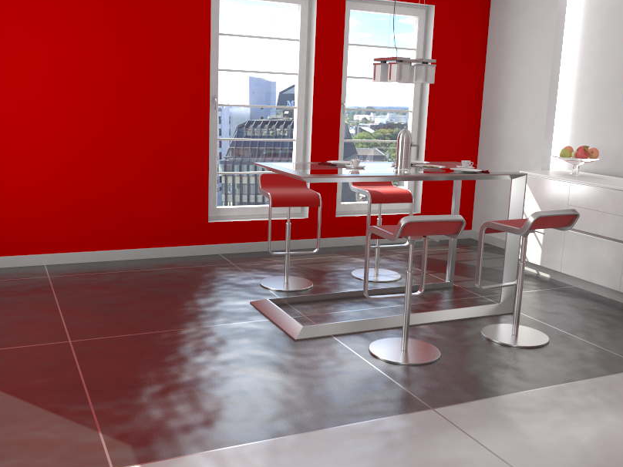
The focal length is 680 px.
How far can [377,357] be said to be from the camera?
3927 millimetres

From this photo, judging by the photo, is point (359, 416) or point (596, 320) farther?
point (596, 320)

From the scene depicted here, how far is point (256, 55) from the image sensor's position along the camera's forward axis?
6.22 meters

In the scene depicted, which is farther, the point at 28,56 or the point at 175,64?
the point at 175,64

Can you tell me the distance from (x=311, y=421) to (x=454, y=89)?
4.81 m

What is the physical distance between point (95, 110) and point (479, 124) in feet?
12.9

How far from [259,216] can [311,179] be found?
8.53 feet

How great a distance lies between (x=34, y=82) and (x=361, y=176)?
2.91 meters

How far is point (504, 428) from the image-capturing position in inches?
124

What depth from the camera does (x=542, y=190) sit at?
587 centimetres

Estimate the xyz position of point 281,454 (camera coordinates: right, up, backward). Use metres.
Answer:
(-0.13, -0.91, -2.84)

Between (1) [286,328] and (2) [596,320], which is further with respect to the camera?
(2) [596,320]

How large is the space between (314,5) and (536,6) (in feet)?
6.94

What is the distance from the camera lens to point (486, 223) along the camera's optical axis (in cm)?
426

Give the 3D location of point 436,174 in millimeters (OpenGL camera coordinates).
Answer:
(801, 377, -4364)

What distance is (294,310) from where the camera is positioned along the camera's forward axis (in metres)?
4.74

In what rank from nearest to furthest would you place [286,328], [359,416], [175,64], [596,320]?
[359,416] < [286,328] < [596,320] < [175,64]

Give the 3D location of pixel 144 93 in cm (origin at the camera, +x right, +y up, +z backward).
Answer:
(-141, 118, -575)

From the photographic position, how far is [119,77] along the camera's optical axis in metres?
5.64

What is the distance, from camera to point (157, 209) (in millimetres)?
5988

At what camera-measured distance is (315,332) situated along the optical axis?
4237 mm

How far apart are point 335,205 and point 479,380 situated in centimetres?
331

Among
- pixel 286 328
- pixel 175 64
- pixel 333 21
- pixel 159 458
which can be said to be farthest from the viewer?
pixel 333 21
